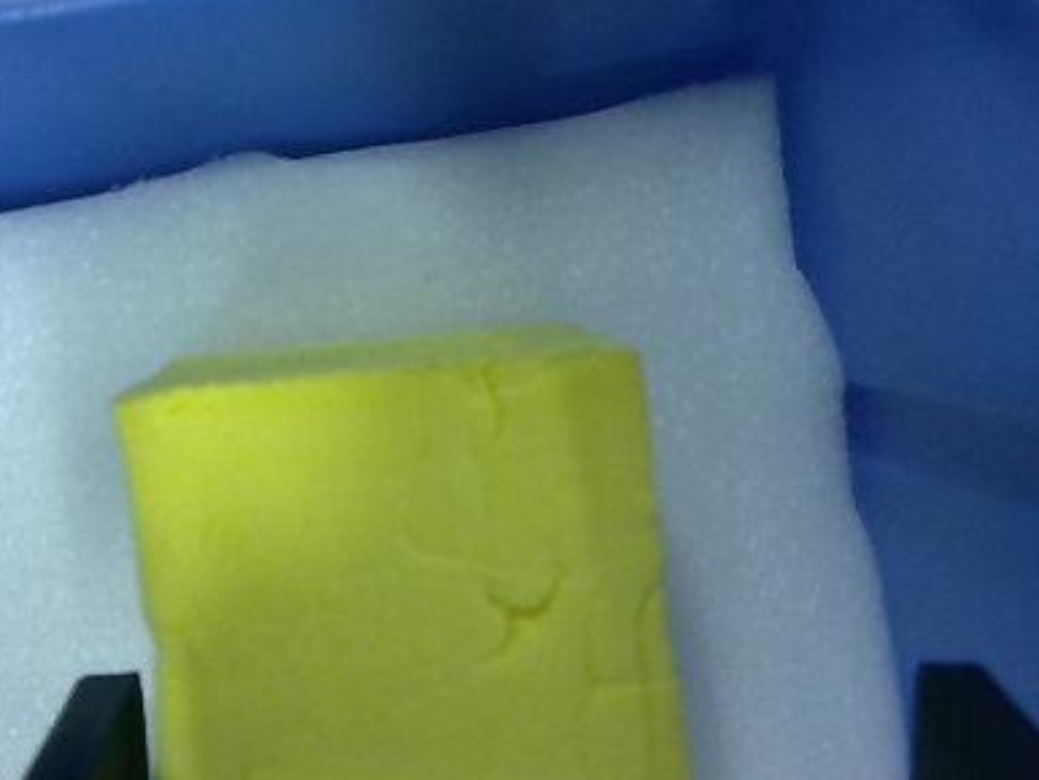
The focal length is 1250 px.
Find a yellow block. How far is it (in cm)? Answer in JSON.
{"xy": [398, 538], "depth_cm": 14.0}
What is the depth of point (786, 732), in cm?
19.9
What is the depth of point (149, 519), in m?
0.141
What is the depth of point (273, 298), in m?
0.201
